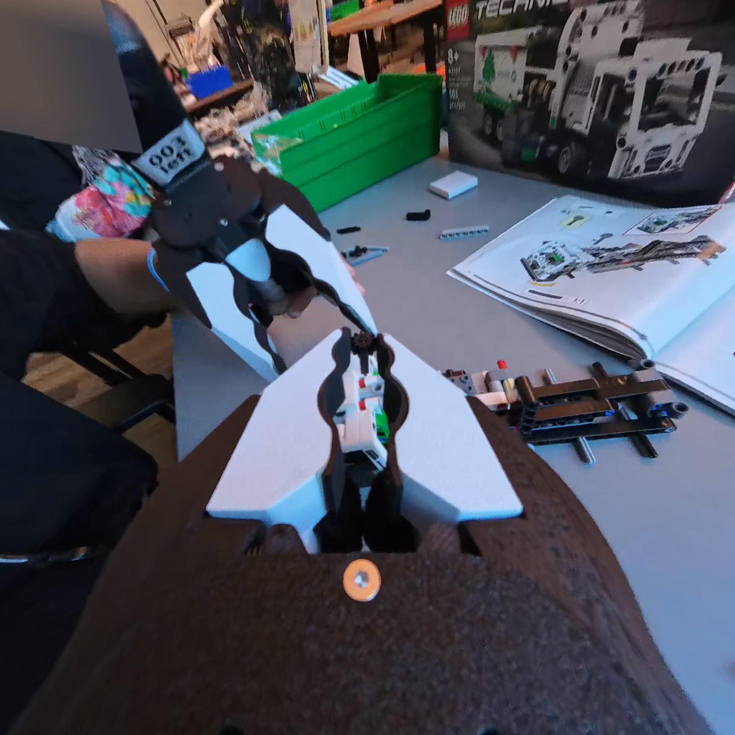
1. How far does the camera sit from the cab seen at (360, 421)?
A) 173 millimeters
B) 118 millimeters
A
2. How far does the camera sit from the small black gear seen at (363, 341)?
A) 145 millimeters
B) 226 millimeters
A
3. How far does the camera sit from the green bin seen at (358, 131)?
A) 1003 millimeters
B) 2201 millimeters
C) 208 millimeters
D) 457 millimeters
D
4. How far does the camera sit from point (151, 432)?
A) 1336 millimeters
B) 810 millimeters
A
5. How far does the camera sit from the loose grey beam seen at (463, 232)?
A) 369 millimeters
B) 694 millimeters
A
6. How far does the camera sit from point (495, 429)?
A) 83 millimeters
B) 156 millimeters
A
